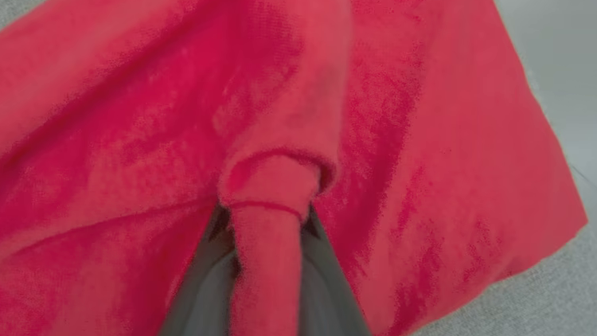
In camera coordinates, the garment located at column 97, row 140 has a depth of 12.8 cm.
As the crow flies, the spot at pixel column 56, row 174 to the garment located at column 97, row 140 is 1.8 cm.
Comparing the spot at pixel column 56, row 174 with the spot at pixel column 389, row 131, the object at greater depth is the spot at pixel column 389, row 131.
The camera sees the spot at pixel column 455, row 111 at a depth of 17.0 cm.
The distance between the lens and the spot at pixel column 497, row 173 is 16.9 cm.
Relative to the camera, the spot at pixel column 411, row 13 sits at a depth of 17.7 cm.
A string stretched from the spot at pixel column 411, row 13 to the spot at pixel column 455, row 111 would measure 4.8 cm.
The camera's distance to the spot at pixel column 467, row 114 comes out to 17.2 cm.
